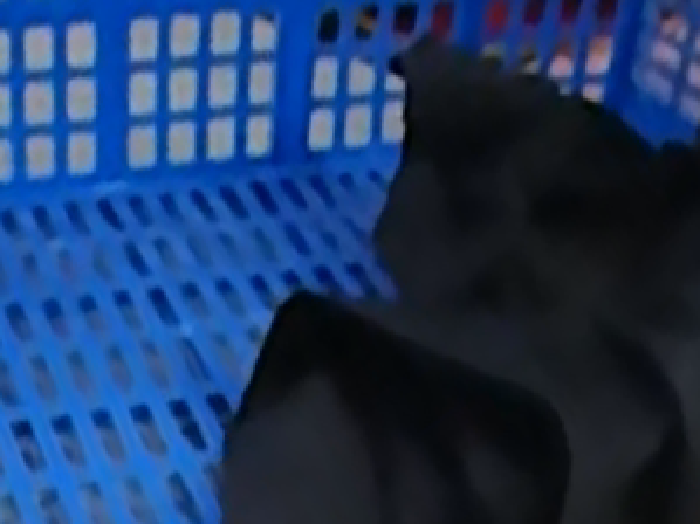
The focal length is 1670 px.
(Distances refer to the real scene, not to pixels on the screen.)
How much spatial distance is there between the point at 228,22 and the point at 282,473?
0.888 ft

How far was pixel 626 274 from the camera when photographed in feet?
2.133

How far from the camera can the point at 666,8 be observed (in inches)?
34.52

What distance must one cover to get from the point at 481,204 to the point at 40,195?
0.225 metres

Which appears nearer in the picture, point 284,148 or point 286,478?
point 286,478

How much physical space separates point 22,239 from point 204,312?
0.352 ft

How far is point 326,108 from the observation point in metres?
0.840

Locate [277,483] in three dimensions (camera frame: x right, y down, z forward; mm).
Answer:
(-27, 82, 616)

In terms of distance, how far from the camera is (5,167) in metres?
0.781

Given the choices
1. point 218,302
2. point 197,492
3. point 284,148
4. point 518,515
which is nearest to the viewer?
point 518,515

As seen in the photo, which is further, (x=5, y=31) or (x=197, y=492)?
(x=5, y=31)

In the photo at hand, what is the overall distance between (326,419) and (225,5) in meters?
0.254

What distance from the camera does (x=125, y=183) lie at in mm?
804

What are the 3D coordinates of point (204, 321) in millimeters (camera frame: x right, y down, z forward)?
(-63, 26, 721)

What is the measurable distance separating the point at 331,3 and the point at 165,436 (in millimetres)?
260

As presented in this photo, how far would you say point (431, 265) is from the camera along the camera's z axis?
2.246ft

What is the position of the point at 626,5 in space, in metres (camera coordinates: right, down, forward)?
(0.140, -0.131, 0.875)

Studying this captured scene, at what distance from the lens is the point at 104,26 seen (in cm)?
77.8

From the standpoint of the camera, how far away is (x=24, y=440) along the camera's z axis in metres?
0.635

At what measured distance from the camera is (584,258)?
66.2 cm

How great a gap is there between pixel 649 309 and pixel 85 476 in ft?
0.718

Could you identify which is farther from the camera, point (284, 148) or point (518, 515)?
point (284, 148)

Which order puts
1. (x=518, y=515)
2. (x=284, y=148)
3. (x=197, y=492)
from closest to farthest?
(x=518, y=515) < (x=197, y=492) < (x=284, y=148)
